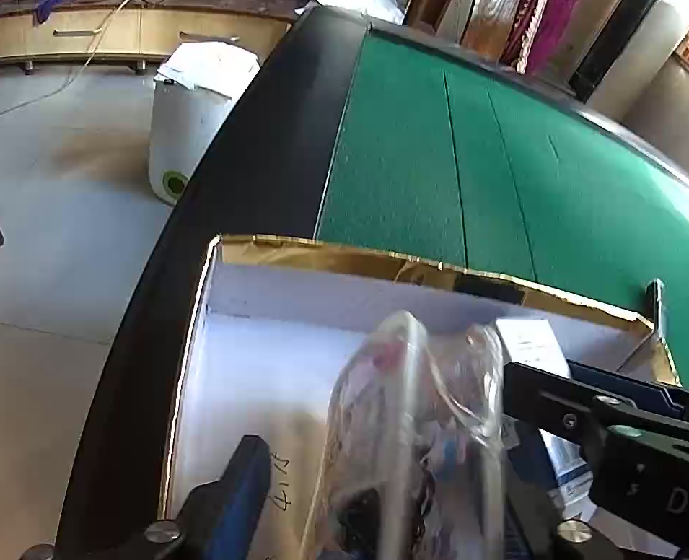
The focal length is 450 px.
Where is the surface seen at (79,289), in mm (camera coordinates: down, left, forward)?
(5, 640, 933)

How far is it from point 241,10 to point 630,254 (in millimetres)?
1517

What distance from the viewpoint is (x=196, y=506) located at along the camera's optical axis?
0.079 metres

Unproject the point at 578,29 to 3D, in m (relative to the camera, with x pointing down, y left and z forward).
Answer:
(-1.154, -1.006, 1.534)

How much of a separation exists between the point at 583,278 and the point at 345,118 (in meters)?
0.199

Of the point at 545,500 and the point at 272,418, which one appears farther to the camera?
the point at 272,418

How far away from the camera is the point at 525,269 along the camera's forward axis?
258 mm

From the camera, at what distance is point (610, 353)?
0.205 meters

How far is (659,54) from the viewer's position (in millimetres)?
1318

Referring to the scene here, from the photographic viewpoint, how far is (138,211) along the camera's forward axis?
3.646 ft

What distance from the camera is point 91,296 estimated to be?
3.056 feet

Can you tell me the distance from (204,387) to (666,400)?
171 mm

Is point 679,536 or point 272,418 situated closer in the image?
point 679,536

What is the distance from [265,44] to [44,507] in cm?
155.7

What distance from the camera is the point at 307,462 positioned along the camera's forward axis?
14.6 centimetres

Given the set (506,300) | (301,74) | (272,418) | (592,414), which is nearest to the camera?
(592,414)

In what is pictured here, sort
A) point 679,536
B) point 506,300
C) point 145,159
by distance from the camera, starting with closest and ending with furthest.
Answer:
point 679,536
point 506,300
point 145,159

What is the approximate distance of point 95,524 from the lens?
0.394ft

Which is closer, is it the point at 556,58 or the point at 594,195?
the point at 594,195

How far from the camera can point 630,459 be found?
0.274ft

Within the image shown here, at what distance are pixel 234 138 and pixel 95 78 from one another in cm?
166.6

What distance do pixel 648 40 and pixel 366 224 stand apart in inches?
73.08

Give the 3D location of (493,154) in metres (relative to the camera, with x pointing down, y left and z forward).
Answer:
(-0.104, -0.118, 0.333)
